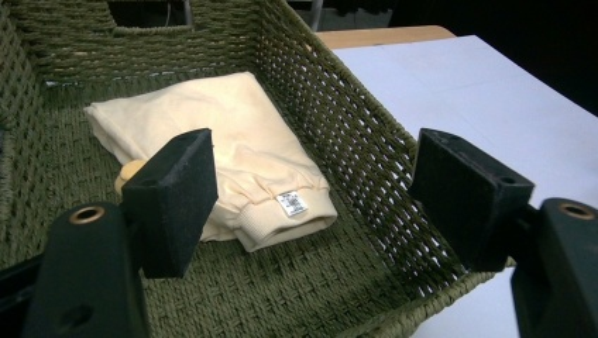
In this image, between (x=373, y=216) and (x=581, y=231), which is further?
(x=373, y=216)

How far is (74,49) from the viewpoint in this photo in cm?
32.0

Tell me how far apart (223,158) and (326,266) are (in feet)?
0.436

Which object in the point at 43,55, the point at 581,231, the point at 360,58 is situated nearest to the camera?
the point at 581,231

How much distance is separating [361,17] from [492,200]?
7.821ft

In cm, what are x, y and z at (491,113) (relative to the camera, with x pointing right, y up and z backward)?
(31.0, 8.9, -48.5)

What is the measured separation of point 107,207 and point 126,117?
22.4 centimetres

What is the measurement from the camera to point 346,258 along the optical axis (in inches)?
10.68

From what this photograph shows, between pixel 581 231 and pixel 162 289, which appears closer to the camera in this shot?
pixel 581 231

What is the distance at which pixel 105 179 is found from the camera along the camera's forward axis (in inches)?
11.05

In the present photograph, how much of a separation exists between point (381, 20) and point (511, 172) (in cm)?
230.4

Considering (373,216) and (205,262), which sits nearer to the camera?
(205,262)

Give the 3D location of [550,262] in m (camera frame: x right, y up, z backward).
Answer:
(0.051, -0.019, -0.061)

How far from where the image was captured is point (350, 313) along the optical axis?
0.242 meters

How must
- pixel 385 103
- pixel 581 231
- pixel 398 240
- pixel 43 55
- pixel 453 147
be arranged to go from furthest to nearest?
1. pixel 385 103
2. pixel 43 55
3. pixel 398 240
4. pixel 453 147
5. pixel 581 231

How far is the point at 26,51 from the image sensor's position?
29.6 centimetres

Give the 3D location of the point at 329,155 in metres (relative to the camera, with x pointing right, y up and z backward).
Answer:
(0.033, 0.013, -0.319)

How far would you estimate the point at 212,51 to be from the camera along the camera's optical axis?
0.391 meters

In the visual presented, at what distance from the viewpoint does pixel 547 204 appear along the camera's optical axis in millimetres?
70

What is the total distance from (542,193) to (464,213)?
39.7 centimetres

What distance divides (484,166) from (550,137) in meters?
0.520

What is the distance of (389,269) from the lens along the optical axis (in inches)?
10.81

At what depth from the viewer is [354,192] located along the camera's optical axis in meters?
0.300
